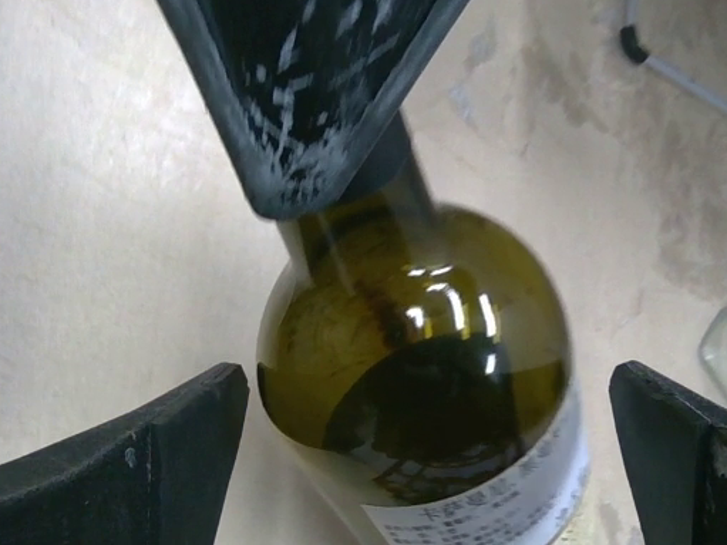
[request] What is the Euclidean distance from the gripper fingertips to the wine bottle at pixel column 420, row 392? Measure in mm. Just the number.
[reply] 30
